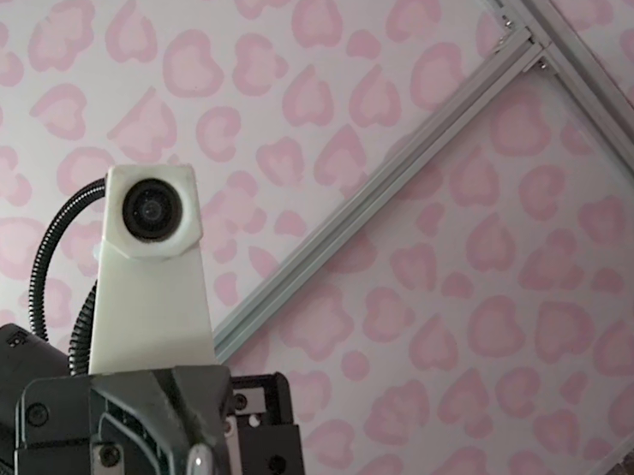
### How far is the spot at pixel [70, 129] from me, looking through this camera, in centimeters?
approximately 62.8 centimeters

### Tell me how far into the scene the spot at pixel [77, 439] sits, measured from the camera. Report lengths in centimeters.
approximately 17.8 centimeters

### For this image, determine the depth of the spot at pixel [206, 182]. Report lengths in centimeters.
approximately 66.7 centimeters

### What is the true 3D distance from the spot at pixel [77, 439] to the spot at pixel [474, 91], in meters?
approximately 0.604 meters

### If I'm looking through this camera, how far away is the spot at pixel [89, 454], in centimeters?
approximately 17.9 centimeters

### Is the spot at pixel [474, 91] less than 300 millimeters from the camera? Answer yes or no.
no

